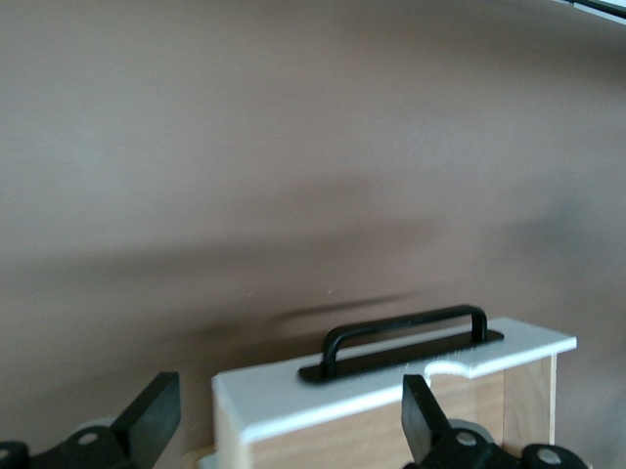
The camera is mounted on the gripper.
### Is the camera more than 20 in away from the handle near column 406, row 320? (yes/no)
no

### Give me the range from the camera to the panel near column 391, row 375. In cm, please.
30.6 cm

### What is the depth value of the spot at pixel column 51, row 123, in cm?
31.3 cm

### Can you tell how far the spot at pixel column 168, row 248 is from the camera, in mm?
366 mm

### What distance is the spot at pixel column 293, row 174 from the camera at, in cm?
41.5 cm

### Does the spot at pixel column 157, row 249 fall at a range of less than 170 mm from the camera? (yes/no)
no

